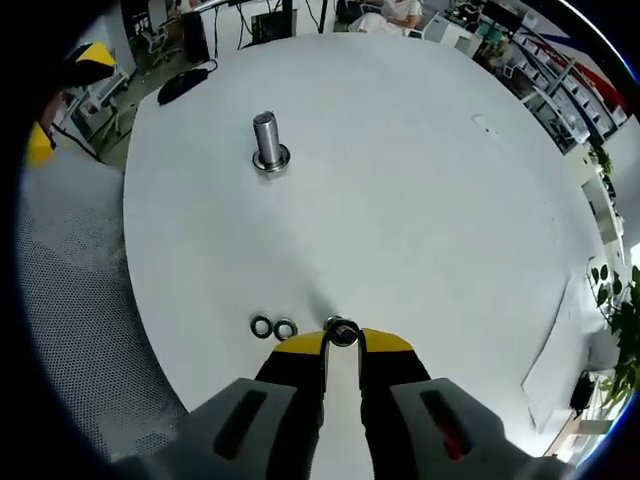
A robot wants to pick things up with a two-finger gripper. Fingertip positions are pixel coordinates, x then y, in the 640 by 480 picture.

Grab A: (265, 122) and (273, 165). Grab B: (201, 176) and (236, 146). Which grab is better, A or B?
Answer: A

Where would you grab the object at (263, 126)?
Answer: [[251, 156], [285, 131]]

